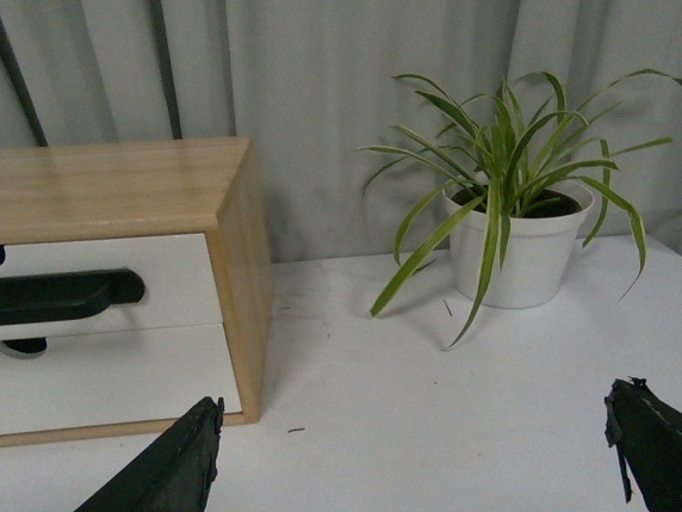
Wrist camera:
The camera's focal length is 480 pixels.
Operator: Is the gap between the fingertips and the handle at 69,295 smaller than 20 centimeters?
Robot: no
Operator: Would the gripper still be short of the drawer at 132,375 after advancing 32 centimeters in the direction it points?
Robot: no
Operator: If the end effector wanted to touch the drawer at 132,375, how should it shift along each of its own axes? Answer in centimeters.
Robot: 19.8 centimeters left, 19.4 centimeters down, 23.8 centimeters forward
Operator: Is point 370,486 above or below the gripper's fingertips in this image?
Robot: below
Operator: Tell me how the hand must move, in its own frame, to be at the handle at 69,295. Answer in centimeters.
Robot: 20.9 centimeters left, 9.9 centimeters down, 21.0 centimeters forward
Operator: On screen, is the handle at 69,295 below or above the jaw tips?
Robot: above
